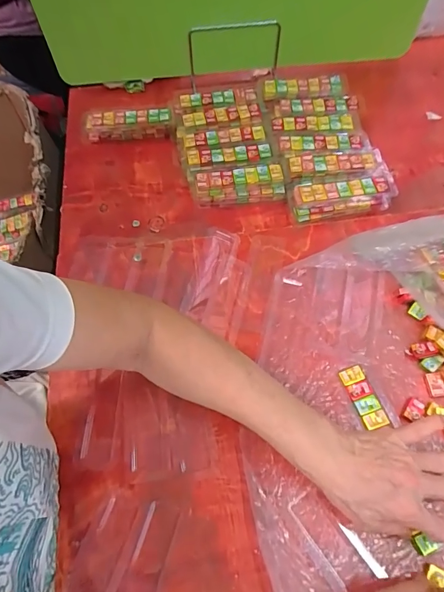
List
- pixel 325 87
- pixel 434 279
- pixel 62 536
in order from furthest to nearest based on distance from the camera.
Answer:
pixel 325 87
pixel 434 279
pixel 62 536

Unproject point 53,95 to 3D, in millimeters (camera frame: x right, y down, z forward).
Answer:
(-509, -603, 1184)

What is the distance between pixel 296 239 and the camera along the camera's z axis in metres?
0.538

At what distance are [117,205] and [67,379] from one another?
259 millimetres

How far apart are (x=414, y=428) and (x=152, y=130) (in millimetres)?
545

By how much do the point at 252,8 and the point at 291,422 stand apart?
0.582 m

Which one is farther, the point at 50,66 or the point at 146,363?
the point at 50,66

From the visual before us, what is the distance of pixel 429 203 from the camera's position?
1.843 feet

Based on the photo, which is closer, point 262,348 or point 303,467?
point 303,467

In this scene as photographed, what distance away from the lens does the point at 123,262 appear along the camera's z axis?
529 millimetres

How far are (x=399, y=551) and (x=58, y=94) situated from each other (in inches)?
52.83

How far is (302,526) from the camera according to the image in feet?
1.243

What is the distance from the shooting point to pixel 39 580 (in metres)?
0.311

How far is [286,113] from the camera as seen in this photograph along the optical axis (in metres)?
0.625

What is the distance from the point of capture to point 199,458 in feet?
1.343

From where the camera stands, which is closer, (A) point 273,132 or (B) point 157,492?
(B) point 157,492

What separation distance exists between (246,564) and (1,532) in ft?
0.727

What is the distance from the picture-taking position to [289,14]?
0.598 metres

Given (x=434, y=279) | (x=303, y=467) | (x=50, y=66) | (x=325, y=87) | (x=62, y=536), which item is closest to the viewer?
(x=303, y=467)

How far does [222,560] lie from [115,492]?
0.122 metres

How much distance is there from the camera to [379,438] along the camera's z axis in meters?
0.369

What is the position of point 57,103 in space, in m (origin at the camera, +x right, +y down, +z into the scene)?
(-0.511, -0.598, 1.218)

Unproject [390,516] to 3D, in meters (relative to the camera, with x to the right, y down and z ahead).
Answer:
(0.143, 0.188, 0.335)
